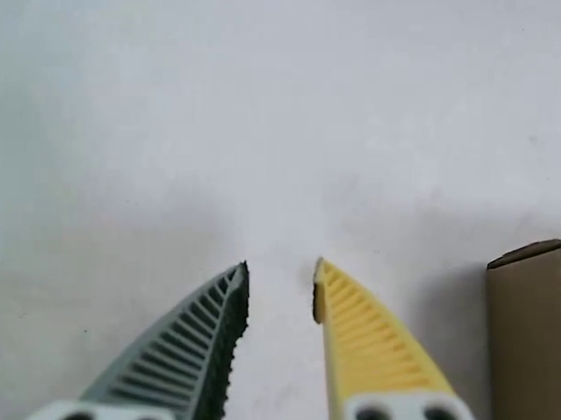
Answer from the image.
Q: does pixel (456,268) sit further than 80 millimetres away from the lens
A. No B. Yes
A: B.
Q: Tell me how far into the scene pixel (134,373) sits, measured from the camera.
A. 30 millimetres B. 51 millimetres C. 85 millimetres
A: C.
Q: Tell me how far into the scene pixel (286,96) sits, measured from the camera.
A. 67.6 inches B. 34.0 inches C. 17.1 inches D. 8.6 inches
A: D.
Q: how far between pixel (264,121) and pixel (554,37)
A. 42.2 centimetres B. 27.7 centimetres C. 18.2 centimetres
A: C.
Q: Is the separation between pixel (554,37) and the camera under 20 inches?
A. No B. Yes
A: B.
